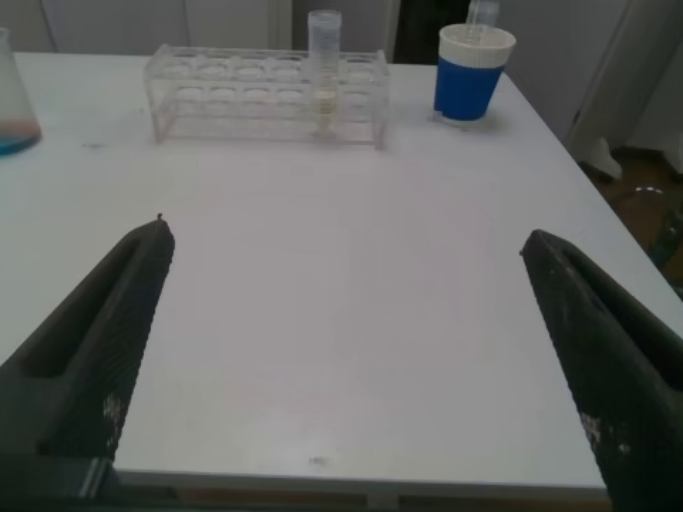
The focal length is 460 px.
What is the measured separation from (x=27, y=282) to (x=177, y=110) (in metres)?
0.240

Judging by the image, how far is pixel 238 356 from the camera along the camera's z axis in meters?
0.282

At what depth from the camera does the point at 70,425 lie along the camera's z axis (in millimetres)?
65

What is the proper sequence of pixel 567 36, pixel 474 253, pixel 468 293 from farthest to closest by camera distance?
pixel 567 36
pixel 474 253
pixel 468 293

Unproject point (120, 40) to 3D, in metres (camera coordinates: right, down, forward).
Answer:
(-0.643, -0.626, 1.297)

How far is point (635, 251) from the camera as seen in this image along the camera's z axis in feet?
1.252

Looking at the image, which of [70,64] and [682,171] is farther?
[682,171]

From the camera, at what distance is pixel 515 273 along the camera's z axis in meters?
0.354

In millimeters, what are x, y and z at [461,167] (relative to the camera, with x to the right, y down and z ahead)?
(117, -87, 464)

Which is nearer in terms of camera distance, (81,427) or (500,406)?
(81,427)

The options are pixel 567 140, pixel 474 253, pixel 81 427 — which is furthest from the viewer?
pixel 567 140

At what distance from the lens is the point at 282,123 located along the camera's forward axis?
1.550ft

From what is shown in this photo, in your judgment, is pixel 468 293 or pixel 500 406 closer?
pixel 500 406

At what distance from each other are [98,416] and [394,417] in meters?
0.208

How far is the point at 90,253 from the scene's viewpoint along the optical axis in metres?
0.339

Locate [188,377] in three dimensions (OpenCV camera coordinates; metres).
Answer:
(-0.091, 0.073, 0.269)

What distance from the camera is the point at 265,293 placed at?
0.321 m

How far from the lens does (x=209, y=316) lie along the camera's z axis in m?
0.304

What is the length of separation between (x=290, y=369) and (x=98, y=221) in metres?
0.215

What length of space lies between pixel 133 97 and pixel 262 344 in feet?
1.347

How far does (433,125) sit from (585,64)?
1.253 metres

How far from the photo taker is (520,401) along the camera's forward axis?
0.273 m

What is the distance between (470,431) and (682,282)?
1.438 meters
